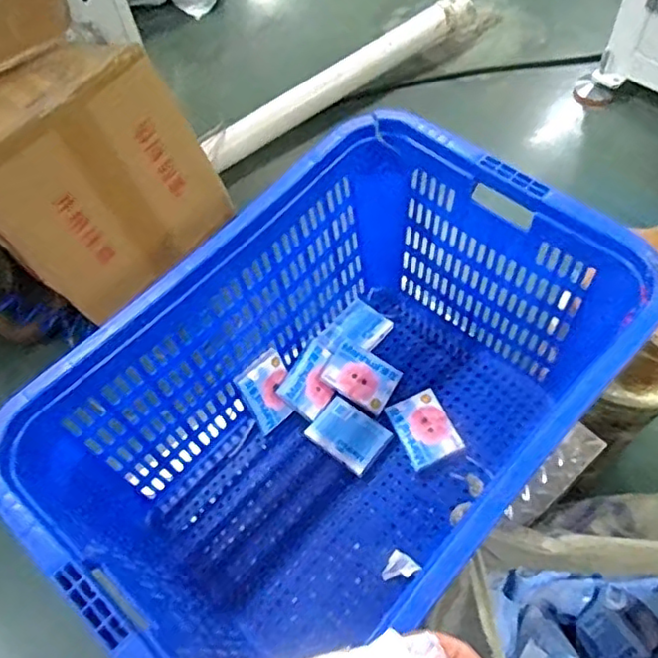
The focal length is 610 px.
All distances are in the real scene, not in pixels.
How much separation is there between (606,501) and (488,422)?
23.2 cm

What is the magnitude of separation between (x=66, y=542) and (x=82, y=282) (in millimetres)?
1353

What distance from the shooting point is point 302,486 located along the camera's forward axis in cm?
104.4

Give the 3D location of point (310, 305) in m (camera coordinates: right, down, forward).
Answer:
(-0.032, -0.041, 1.111)

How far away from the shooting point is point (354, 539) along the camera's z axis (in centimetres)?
98.8

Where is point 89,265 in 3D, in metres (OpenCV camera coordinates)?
(-0.721, -0.189, 1.876)

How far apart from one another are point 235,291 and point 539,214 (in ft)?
1.47

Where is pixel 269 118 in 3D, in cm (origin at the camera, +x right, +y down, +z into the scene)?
(-22.9, -82.0, 243.7)

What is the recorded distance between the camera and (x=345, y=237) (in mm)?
1079

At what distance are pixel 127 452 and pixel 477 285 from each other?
632 mm

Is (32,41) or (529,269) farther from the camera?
(32,41)

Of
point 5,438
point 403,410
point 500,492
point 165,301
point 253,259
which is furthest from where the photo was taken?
point 403,410

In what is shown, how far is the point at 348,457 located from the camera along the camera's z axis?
1.03 m

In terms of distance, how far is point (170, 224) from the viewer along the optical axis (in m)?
1.97

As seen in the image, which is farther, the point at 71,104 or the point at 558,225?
the point at 71,104

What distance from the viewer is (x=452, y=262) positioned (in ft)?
3.51

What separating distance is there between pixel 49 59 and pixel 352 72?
3.988 feet

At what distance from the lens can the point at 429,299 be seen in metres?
1.18

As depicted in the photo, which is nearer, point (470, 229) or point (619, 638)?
point (619, 638)

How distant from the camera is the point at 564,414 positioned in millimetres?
653

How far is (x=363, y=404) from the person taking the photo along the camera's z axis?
3.514 feet

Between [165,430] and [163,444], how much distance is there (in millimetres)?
40

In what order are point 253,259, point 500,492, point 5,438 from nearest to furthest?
1. point 500,492
2. point 5,438
3. point 253,259
